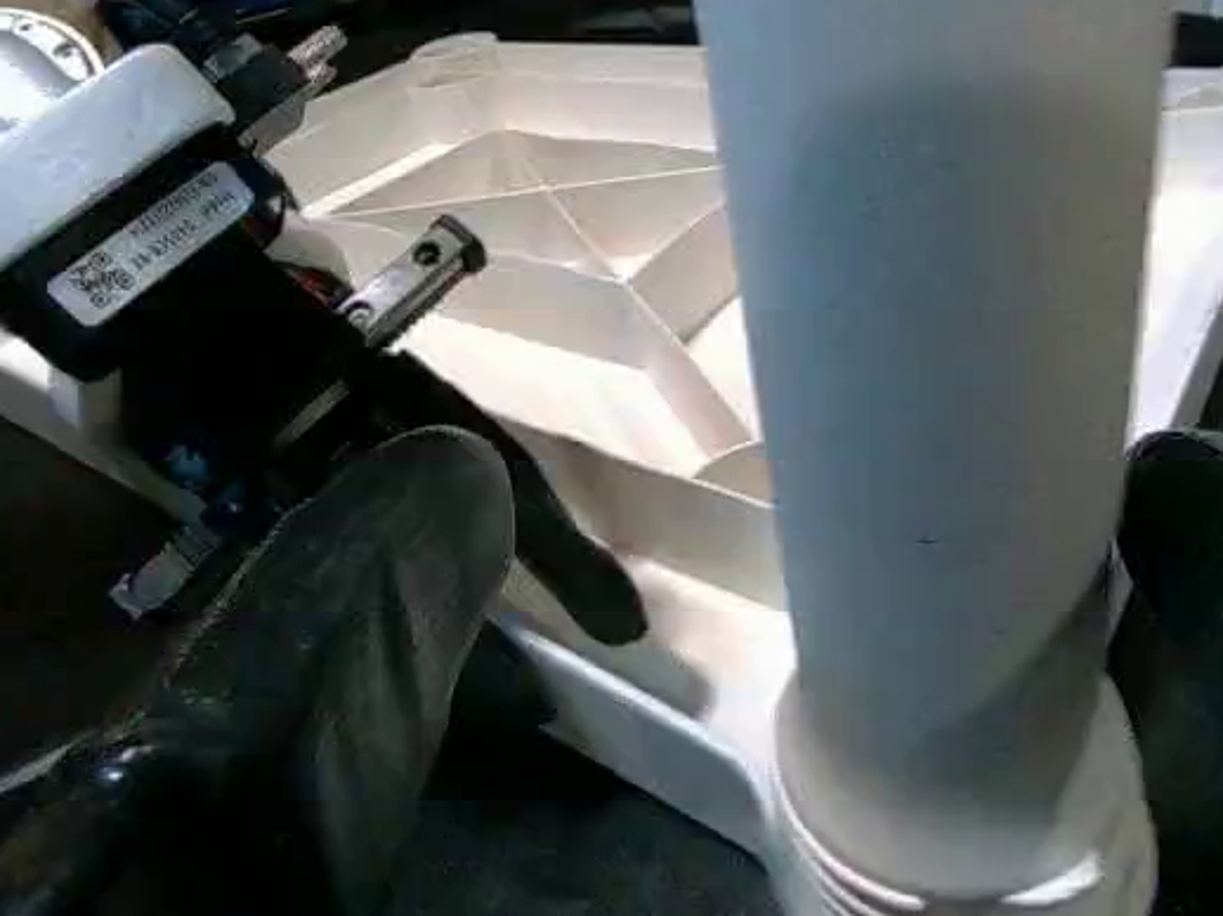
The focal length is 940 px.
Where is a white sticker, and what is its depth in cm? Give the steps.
Pixel: (135, 251)
Endpoints: (63, 311), (242, 179)
Apparent span = √((242 - 63)² + (311 - 179)²) = 222 px
Actual span ≈ 4.2 cm
Depth = focal length × actual span / apparent span = 940 × 4.2 / 222 = 17.8 cm
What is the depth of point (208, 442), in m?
0.20
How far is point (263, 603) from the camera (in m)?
0.07
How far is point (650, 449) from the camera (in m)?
0.30
